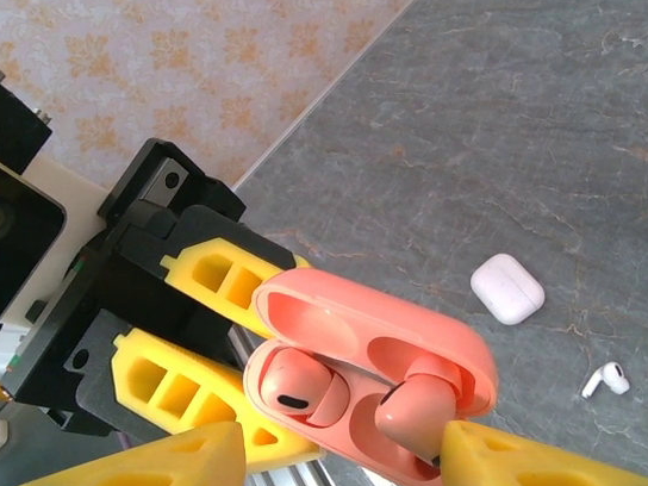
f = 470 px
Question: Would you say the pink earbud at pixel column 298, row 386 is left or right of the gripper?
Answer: Left.

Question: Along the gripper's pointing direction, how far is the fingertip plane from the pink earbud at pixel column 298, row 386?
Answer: 2 centimetres.

